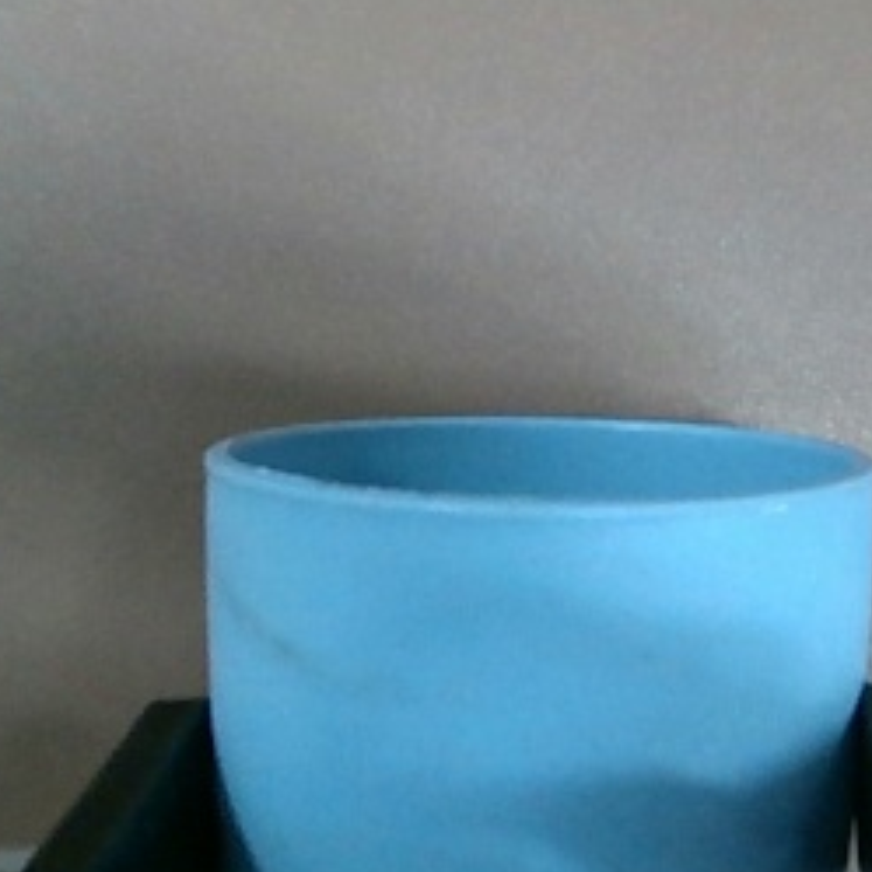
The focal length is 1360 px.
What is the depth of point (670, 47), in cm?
20.1
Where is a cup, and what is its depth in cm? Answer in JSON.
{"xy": [537, 667], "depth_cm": 12.3}
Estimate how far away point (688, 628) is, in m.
0.127
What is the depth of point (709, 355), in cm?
19.6
